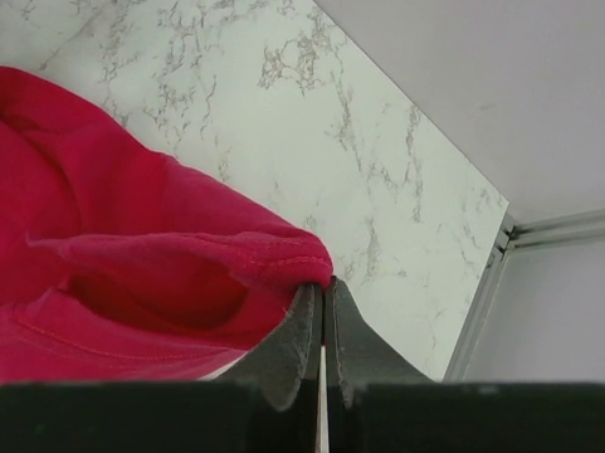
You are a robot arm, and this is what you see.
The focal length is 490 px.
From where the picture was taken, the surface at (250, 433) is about 3.7 centimetres away.
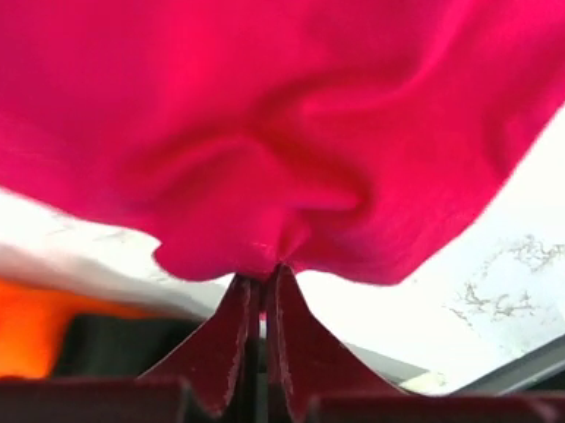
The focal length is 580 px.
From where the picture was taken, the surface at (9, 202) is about 14.9 centimetres away.
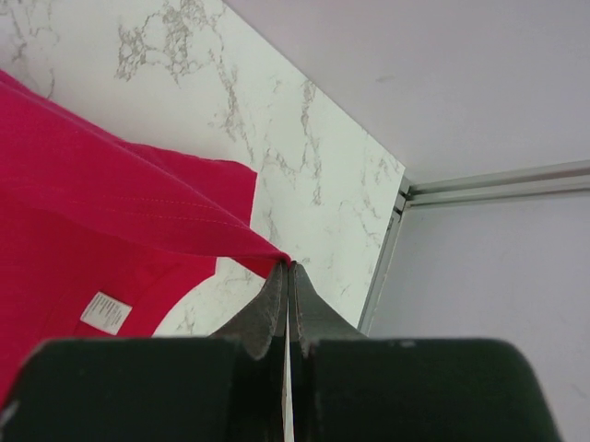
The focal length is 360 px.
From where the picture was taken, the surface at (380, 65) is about 37.8 centimetres away.
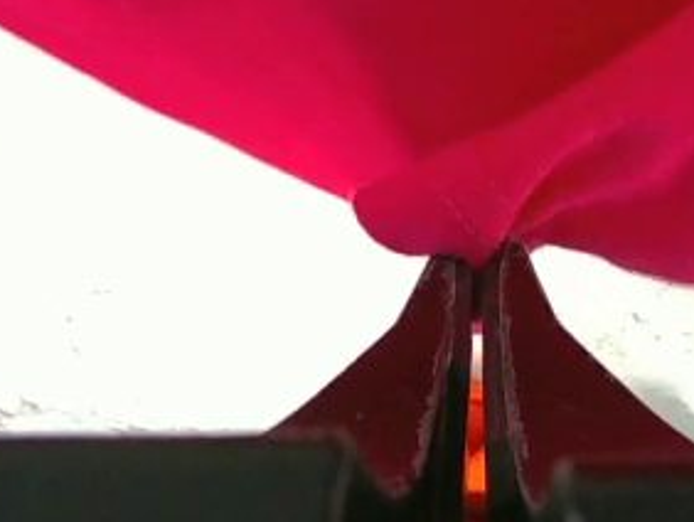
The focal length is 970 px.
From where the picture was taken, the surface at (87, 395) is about 26.1 centimetres away.
